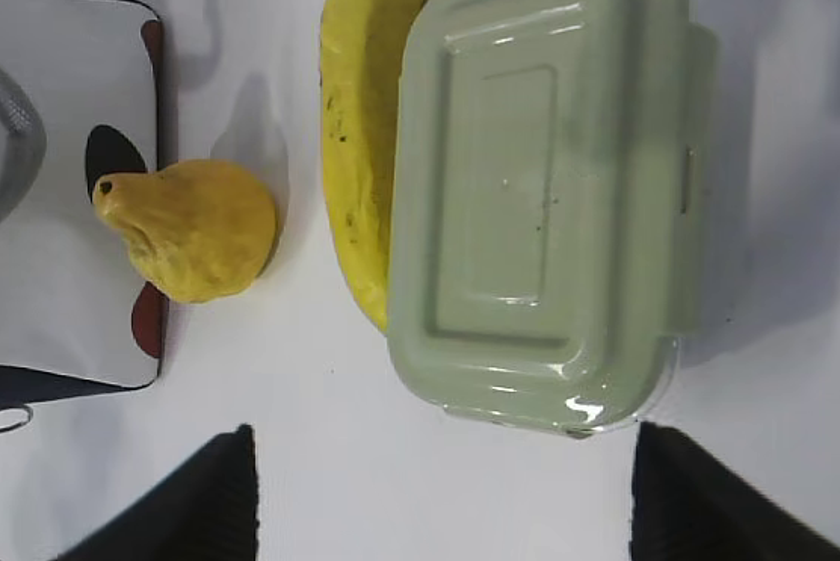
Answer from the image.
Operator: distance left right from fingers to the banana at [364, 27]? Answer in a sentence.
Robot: The lateral shift required before the jaws line up with the banana at [364, 27] is 2.7 cm left.
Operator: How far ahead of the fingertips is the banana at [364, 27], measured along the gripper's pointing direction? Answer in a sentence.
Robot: Depth-wise, along the approach, the banana at [364, 27] lies in front of the fingers by 23.0 cm.
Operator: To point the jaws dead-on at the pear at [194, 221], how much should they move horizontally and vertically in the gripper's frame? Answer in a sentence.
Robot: To center the pear at [194, 221] on the tool axis, the gripper moves 11.0 cm left and 2.8 cm down.
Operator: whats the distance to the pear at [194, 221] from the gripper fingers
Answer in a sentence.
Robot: The pear at [194, 221] lies roughly 26.4 cm from the fingertips.
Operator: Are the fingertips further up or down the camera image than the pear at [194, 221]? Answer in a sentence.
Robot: The fingertips are further down in the camera image.
